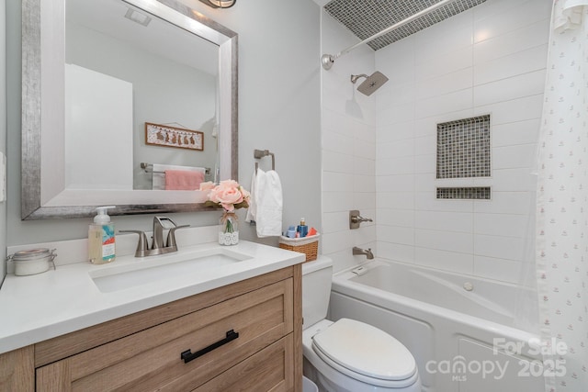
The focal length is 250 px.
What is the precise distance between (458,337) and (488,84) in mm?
1674

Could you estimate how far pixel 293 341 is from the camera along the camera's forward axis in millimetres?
899

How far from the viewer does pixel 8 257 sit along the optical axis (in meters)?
0.75

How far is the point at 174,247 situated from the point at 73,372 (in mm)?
563

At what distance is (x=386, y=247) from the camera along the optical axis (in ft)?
7.48

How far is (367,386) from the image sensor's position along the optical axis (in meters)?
0.95

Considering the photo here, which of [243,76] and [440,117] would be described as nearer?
[243,76]

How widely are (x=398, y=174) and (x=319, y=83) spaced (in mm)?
1048

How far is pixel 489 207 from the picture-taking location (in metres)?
1.76

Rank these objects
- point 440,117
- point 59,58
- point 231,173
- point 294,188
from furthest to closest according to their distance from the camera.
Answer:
point 440,117, point 294,188, point 231,173, point 59,58

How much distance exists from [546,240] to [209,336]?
1.34 m

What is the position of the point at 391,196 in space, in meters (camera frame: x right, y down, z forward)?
(0.88, 0.01, 2.25)

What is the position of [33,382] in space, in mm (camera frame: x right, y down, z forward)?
(-455, 326, 438)

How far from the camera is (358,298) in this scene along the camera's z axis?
1570 millimetres

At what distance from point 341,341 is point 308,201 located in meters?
0.85

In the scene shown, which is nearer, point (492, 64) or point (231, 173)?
point (231, 173)

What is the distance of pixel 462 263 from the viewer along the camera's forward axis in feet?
6.16

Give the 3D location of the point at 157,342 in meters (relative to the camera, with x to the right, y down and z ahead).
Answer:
(-0.32, 0.34, 0.58)

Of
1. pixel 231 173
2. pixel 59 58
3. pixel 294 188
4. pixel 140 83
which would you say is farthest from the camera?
pixel 294 188

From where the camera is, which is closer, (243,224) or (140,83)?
(140,83)

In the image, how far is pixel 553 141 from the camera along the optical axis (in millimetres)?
1050

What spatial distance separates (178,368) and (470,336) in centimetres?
127

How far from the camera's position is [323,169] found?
182cm
